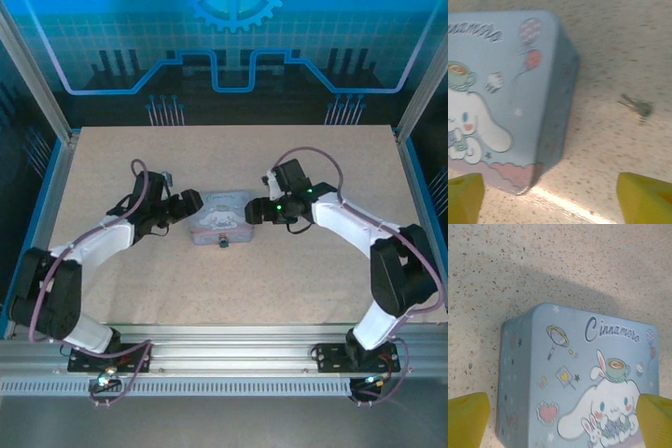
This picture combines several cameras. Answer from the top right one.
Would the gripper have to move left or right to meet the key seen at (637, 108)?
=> right
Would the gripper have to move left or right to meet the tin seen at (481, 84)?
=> left
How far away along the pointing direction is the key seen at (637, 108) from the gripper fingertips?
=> around 8.3 centimetres
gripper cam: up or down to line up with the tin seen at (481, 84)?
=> up
